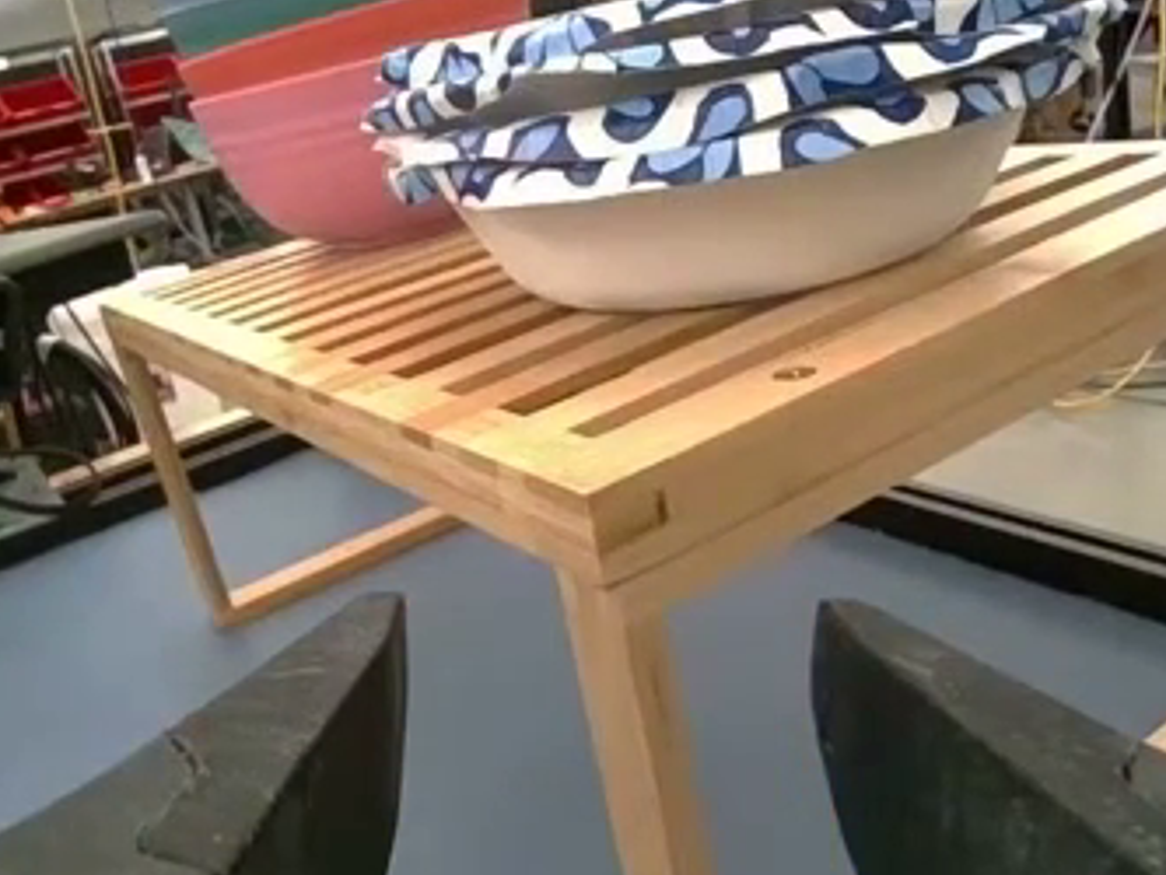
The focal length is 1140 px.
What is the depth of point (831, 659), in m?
0.098
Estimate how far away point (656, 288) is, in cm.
26.6
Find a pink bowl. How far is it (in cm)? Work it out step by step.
Location: (295, 148)
Endpoints: (301, 78), (344, 244)
Size in the image = sqrt((344 - 301)**2 + (244 - 78)**2) = 171 px
Actual size ~ 7.1 cm
Depth = focal length * actual size / size in the image = 1140 * 7.1 / 171 = 47.3 cm
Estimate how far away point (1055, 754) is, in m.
0.071
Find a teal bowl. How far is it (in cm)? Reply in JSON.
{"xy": [225, 22], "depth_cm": 42.6}
